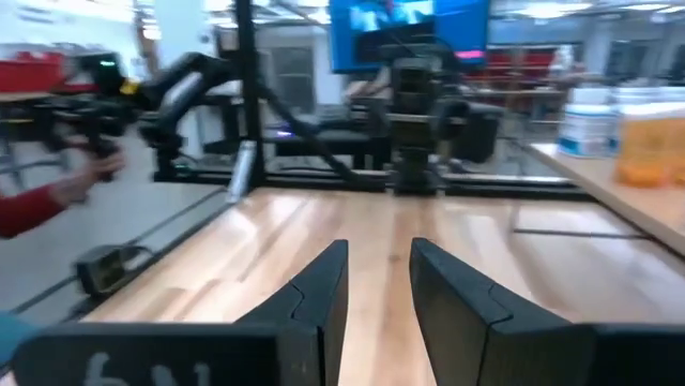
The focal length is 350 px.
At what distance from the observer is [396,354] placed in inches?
12.77

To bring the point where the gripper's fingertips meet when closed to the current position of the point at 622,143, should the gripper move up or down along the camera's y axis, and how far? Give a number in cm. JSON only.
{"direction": "up", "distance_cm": 7.0}

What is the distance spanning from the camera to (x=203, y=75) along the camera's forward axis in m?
0.94

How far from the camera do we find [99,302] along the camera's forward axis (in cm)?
39.9

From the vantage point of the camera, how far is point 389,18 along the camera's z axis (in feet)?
4.05

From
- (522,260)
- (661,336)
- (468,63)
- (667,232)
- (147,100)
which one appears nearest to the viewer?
(661,336)

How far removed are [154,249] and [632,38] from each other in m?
3.63

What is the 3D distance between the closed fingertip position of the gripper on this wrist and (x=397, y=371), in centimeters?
24.0

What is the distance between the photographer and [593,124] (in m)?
0.43

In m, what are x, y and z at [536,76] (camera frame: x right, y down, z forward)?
(1.619, -1.010, 2.916)

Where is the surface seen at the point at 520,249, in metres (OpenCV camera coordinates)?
(0.259, 0.076, 0.511)

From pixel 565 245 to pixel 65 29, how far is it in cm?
396.7

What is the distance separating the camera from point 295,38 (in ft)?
11.24

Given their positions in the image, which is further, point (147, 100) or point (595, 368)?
point (147, 100)

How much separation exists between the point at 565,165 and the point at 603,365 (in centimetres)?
43.4

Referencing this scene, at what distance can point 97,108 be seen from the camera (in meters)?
0.66

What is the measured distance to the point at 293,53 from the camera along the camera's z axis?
11.410 feet

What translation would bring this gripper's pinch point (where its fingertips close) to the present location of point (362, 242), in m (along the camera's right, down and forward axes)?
(0.018, 0.052, 0.434)

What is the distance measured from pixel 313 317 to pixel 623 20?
12.177ft

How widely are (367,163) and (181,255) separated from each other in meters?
0.76

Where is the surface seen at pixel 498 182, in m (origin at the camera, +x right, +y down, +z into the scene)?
(0.339, -0.031, 0.766)

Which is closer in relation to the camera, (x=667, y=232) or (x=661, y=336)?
(x=661, y=336)

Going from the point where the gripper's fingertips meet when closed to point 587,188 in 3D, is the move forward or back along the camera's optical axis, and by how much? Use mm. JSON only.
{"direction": "forward", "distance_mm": 242}

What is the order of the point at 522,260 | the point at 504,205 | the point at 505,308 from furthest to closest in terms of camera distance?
the point at 504,205 > the point at 522,260 > the point at 505,308

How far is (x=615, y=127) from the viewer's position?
1.443 feet

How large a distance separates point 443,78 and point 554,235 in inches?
12.23
